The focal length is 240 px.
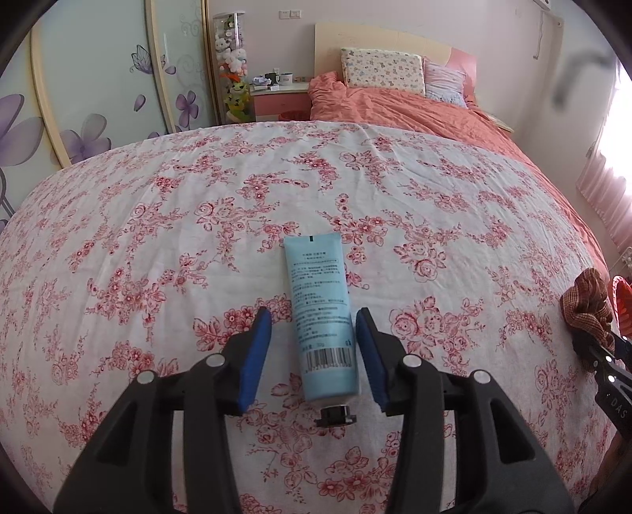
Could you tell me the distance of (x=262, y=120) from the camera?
64.32 inches

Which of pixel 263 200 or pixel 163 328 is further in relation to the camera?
pixel 263 200

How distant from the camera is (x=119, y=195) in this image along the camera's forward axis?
8.06 inches

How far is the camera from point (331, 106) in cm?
110.3

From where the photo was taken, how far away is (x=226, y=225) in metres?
0.172

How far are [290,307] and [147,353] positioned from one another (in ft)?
0.297

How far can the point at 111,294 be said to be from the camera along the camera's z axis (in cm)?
12.9

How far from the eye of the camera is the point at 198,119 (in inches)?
59.23

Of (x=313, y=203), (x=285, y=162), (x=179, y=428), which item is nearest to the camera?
(x=179, y=428)

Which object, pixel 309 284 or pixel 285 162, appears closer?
pixel 309 284

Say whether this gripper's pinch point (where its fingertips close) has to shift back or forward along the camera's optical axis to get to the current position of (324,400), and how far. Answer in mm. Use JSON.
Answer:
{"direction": "back", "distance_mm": 39}

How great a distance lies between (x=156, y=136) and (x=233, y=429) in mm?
1517

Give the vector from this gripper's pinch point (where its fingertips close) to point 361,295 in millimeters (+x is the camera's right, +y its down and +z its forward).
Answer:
(28, -13, 8)

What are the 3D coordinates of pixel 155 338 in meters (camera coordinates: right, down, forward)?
(-0.094, 0.047, 0.115)

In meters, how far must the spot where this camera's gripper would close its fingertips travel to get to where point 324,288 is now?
0.021

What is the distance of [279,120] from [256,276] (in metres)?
1.703

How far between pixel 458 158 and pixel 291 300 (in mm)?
287

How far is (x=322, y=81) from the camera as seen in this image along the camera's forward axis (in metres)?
1.377

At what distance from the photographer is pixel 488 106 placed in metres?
1.691

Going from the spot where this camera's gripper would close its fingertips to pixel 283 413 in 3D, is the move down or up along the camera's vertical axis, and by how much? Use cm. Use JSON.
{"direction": "down", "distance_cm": 3.8}

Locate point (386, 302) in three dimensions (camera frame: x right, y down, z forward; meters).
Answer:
(0.042, 0.026, 0.136)

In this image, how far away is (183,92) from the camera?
118.5 centimetres

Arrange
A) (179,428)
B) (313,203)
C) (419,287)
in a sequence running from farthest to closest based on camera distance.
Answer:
(313,203) → (419,287) → (179,428)

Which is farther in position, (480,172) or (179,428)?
(480,172)

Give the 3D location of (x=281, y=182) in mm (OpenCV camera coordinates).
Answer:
(-29, -67, 206)

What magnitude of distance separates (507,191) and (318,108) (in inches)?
47.21

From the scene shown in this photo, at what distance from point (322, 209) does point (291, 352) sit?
0.110 m
